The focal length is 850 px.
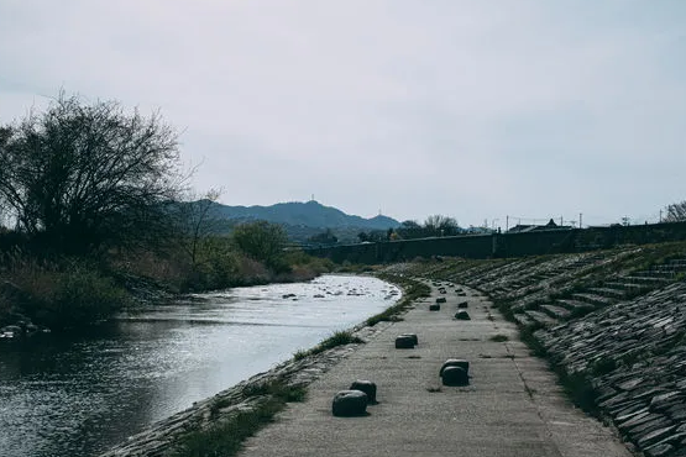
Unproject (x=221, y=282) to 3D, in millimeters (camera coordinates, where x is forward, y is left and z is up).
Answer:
(60326, 8585, -3814)

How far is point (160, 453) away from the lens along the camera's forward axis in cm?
830

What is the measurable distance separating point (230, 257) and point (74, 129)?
2620cm

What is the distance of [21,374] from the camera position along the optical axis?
17.6m

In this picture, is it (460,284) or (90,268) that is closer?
(90,268)

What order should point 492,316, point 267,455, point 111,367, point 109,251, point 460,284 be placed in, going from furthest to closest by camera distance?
1. point 460,284
2. point 109,251
3. point 492,316
4. point 111,367
5. point 267,455

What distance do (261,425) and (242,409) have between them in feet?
3.69

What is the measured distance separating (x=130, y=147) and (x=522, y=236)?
42625 millimetres

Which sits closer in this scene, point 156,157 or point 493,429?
point 493,429

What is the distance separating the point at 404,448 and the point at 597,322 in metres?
9.64

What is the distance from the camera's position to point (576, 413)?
977cm

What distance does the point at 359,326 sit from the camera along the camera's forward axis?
23949 millimetres

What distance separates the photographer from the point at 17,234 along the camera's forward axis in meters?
41.0

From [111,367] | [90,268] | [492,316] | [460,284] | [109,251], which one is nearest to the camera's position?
[111,367]

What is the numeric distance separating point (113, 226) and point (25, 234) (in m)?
4.10

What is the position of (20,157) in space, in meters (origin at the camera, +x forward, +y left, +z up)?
(39.50, 14.92, 3.29)

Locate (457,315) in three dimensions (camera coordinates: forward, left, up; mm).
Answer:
(24903, -3376, -2559)

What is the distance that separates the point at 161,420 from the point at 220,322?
18.1 metres

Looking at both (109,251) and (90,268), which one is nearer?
(90,268)

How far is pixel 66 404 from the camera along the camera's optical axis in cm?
1421

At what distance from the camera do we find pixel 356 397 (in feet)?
32.0

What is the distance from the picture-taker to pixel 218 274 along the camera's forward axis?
60.5 m

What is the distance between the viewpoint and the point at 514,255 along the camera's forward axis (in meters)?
75.3
